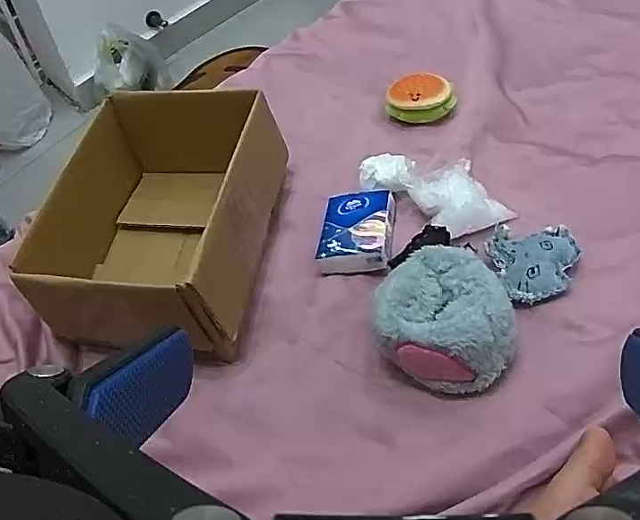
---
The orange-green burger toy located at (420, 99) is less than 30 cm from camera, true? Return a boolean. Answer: False
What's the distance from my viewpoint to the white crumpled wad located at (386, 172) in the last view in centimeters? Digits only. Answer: 51.7
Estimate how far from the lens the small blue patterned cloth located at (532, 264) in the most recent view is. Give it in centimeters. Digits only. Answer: 43.4
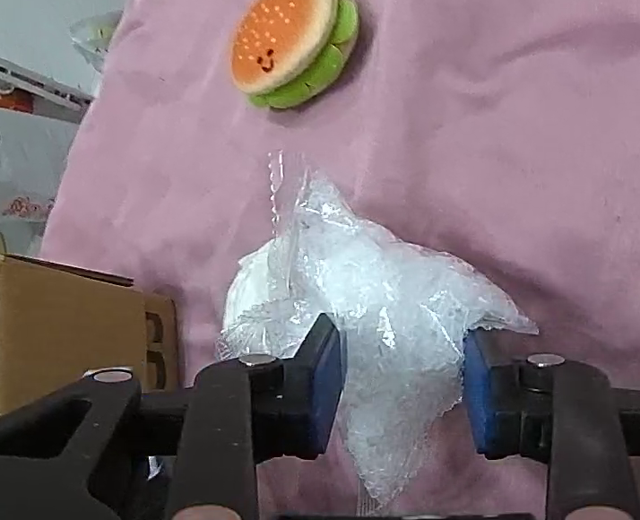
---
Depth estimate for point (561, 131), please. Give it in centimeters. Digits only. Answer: 18.3
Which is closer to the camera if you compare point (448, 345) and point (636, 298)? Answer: point (448, 345)
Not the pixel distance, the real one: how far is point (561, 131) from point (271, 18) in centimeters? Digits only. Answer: 12.9
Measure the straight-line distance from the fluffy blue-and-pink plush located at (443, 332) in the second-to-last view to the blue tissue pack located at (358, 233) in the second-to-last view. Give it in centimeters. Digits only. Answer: 14.1
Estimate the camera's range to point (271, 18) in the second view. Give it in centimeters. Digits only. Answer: 25.4
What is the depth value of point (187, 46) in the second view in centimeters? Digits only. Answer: 34.9
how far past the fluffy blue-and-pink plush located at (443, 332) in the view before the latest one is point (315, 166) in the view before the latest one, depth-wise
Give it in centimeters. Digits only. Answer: 20.8
